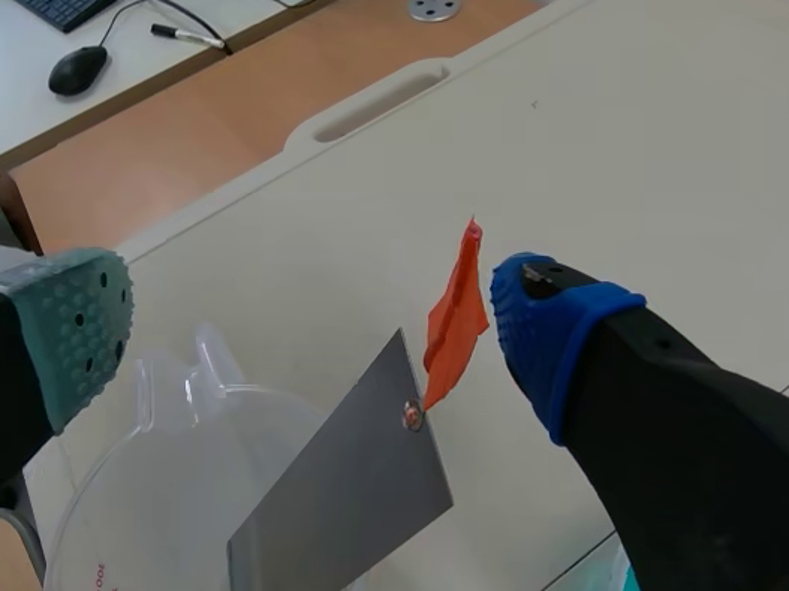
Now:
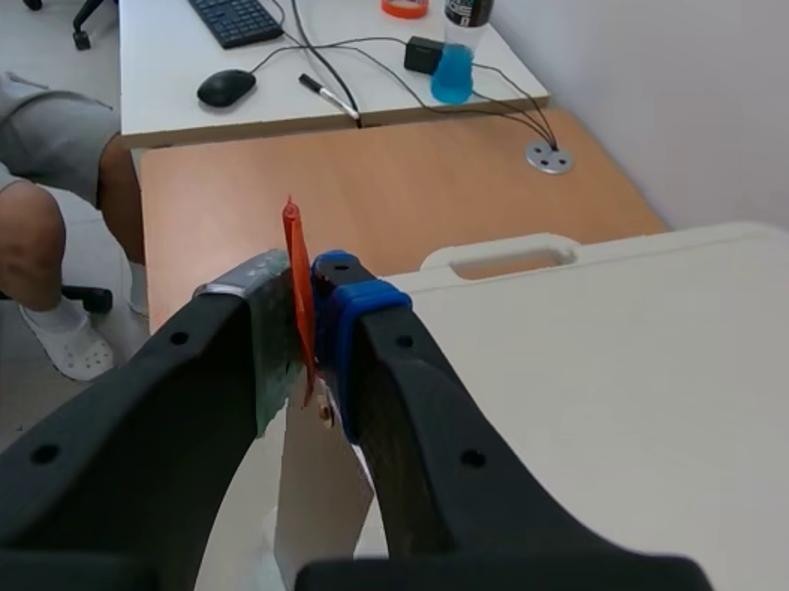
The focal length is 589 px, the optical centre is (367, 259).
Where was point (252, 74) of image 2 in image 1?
[100, 46]
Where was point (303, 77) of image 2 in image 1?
[154, 27]
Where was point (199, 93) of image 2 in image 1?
[52, 86]
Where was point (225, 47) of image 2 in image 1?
[65, 30]
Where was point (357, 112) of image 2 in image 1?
[221, 41]
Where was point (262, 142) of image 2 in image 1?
[134, 110]
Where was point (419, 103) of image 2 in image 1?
[283, 6]
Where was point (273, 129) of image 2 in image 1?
[141, 92]
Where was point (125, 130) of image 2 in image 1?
out of view
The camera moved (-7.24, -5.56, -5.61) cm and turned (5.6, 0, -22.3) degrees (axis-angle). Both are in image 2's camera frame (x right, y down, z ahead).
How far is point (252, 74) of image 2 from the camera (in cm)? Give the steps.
Same point in image 1: (100, 46)
Lens distortion: small
Without the rotation = (100, 46) rotated by (-5.6, 0, 22.3) degrees = (196, 27)
Parallax in x = 196 - 252 = -56 px
Pixels from centre = 196 - 367 = -171 px
Depth = (focal length * move right - pixels from centre * move ahead) / parallax = (589 * (-7.24) - (-171) * (-5.61)) / (-56) = (-4264.36 - 959.31) / (-56) = -5223.67 / (-56) = 93.3 cm
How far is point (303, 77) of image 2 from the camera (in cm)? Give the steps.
Same point in image 1: (154, 27)
Lens distortion: small
Without the rotation = (154, 27) rotated by (-5.6, 0, 22.3) degrees = (251, 30)
Parallax in x = 251 - 303 = -52 px
Pixels from centre = 251 - 367 = -116 px
Depth = (focal length * move right - pixels from centre * move ahead) / parallax = (589 * (-7.24) - (-116) * (-5.61)) / (-52) = (-4264.36 - 650.76) / (-52) = -4915.12 / (-52) = 94.5 cm
